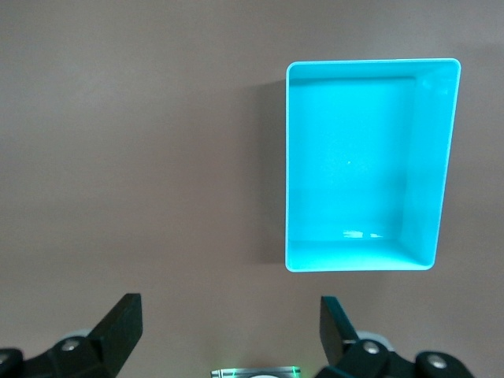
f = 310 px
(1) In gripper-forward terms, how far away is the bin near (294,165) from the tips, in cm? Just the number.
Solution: 40.3
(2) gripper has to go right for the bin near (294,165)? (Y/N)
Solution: Y.
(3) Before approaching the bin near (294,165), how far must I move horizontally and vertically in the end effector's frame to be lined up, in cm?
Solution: right: 8.9, then up: 5.8
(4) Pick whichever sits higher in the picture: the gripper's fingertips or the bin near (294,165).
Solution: The bin near (294,165).
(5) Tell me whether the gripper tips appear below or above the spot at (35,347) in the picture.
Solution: Above.
